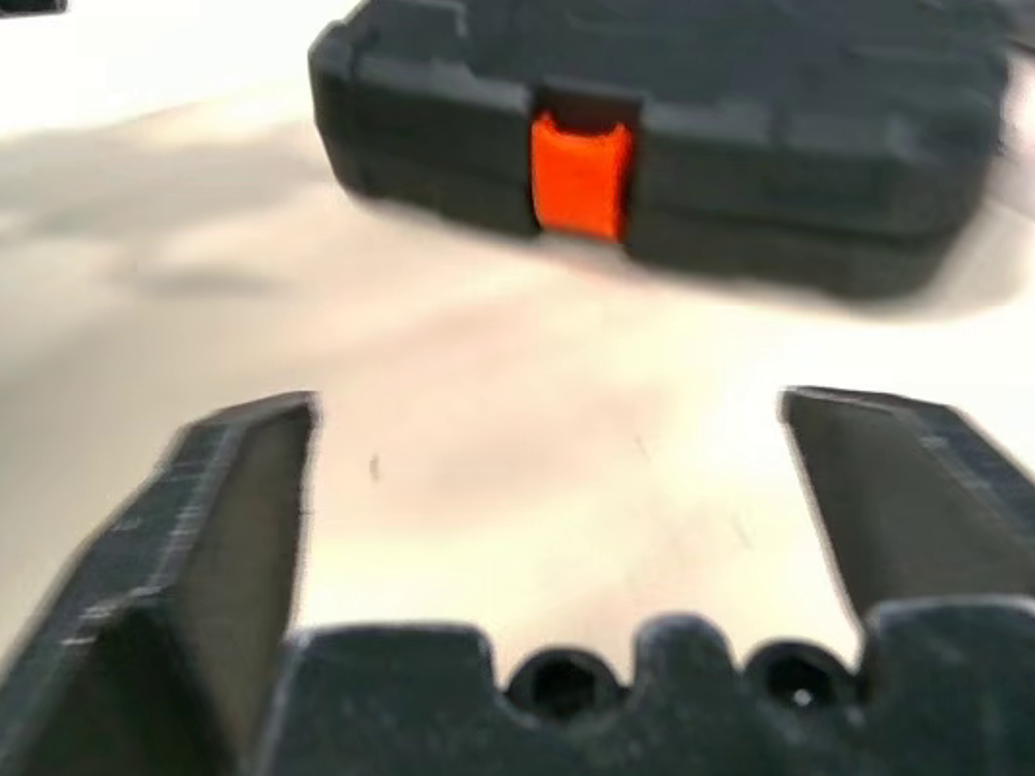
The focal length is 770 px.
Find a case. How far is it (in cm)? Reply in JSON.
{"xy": [695, 117], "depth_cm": 20.9}
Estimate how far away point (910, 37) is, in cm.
22.9
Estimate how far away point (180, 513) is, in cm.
6.6
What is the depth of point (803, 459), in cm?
9.9
